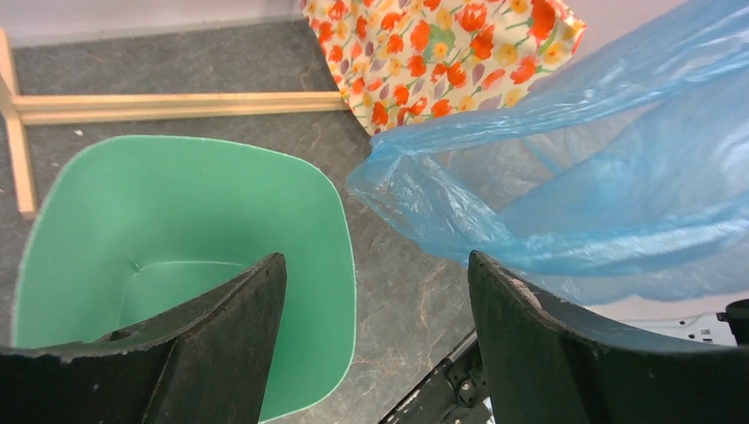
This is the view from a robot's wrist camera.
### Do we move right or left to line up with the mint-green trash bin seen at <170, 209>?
left

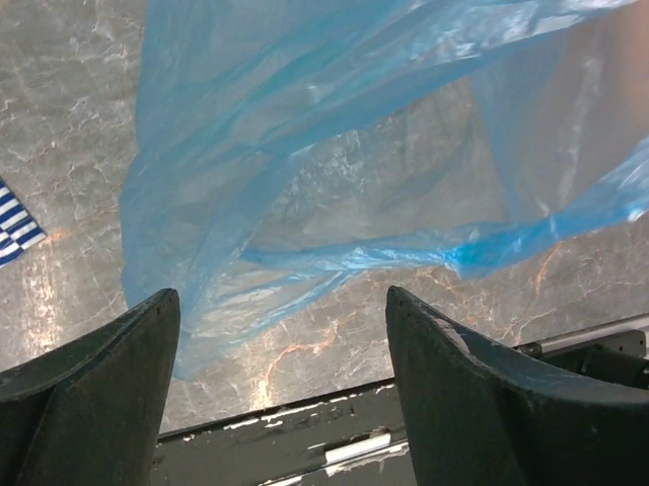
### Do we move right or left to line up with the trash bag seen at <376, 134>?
right

